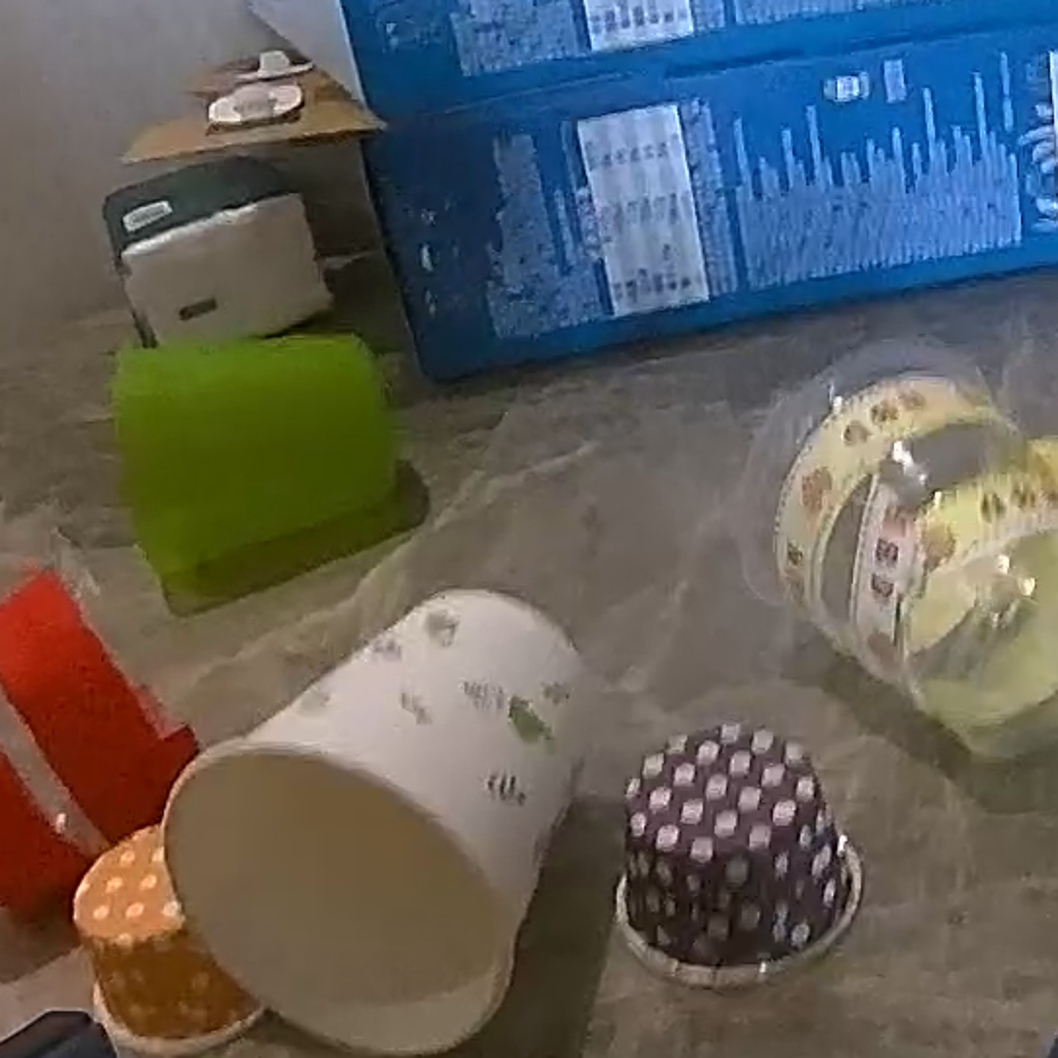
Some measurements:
(1) Is the width of the white paper cup near 389,828 too great for fingers that open to 0.04 metres?
Solution: yes
(2) If the orange dotted cup near 159,945 were picked up and set down at the white paper cup near 389,828, which way would it have moved across the image: left or right?
Solution: right
(3) Is the green cup near 256,447 farther from or closer to the camera than the white paper cup near 389,828? State which.
Solution: farther
(4) Answer right or left: where is the white paper cup near 389,828 relative to the purple dotted cup near 734,857 in the photo?
Solution: left
